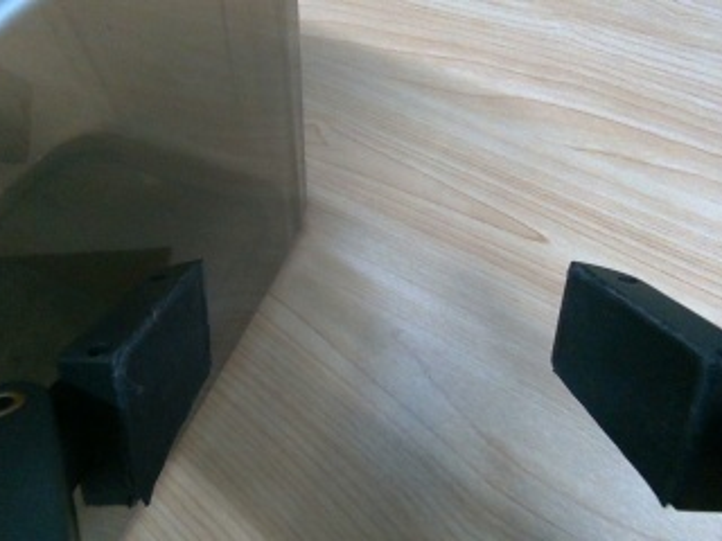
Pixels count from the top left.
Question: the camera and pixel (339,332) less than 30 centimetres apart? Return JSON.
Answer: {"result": true}

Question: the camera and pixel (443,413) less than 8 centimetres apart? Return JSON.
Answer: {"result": false}

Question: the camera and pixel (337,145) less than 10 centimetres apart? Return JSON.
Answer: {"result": false}

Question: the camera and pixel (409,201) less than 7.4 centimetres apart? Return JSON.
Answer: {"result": false}

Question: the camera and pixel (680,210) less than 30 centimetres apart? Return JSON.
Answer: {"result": true}

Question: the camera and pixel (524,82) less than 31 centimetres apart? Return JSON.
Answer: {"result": true}

